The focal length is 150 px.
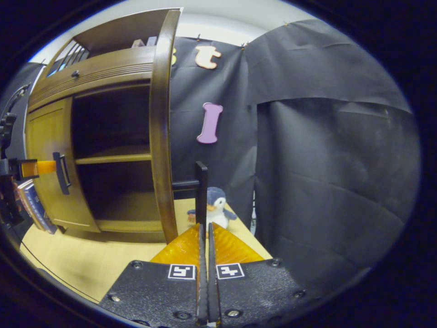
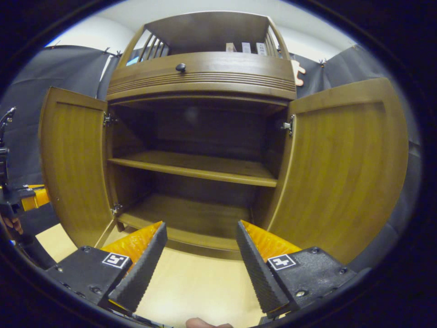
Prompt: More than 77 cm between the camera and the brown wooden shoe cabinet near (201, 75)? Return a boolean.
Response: false

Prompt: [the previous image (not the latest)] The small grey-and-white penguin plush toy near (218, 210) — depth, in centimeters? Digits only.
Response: 52.5

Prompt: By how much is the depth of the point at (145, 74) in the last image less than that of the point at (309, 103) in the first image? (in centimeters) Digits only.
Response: 26.7

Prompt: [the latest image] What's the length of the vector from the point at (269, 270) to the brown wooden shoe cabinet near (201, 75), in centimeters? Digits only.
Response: 42.0

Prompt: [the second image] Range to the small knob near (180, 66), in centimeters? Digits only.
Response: 29.3

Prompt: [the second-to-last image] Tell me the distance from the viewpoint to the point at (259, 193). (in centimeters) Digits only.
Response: 109.3

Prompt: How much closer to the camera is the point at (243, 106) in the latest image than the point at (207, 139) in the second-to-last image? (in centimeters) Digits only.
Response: 63.4

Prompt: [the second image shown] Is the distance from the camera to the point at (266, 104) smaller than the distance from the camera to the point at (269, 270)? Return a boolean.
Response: false

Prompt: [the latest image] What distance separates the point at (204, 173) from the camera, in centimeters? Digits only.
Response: 37.6

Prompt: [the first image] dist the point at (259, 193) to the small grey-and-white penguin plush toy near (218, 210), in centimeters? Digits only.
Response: 65.7

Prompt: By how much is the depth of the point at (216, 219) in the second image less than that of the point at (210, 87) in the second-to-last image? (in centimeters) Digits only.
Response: 35.7

